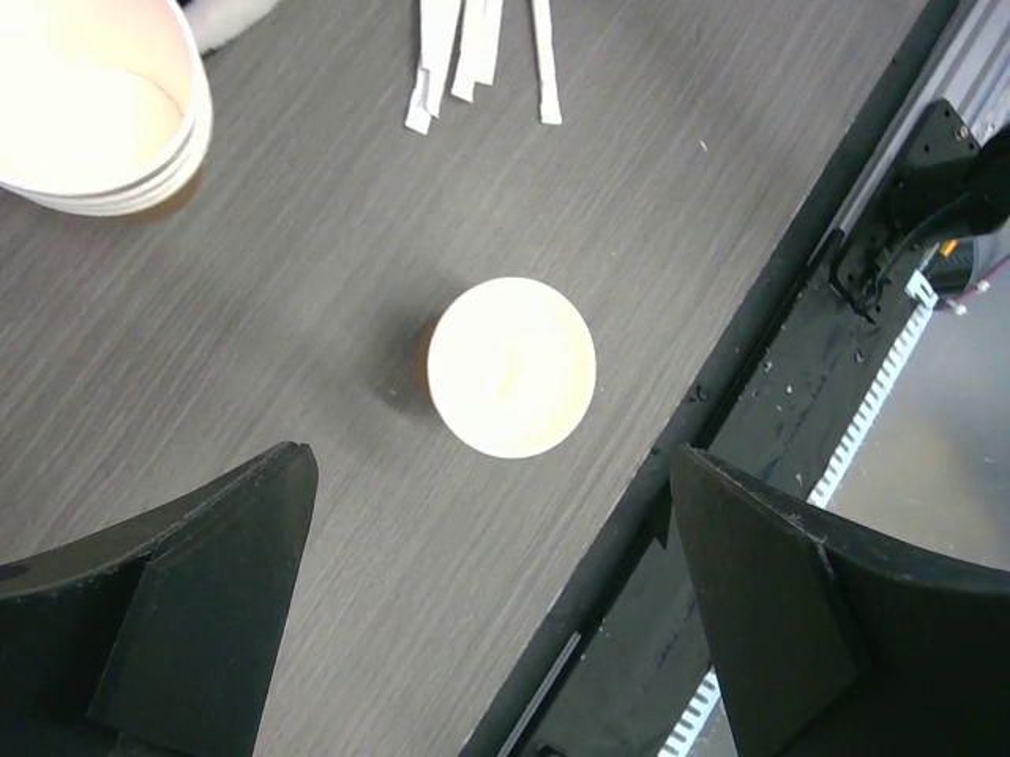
Is the cup at (507, 377) more than 200 mm wide, edge to edge?
A. Yes
B. No
B
